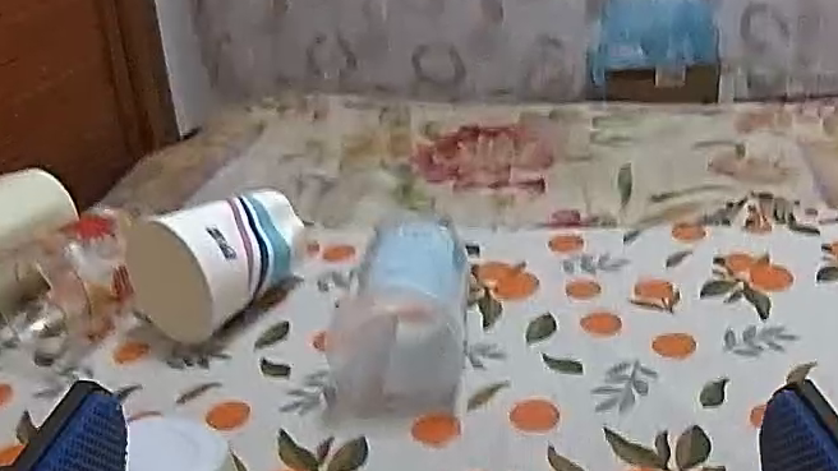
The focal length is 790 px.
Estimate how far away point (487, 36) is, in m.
2.245
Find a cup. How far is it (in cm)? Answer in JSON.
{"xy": [202, 266], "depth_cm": 37.0}
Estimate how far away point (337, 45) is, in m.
2.342
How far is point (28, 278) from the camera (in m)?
0.436
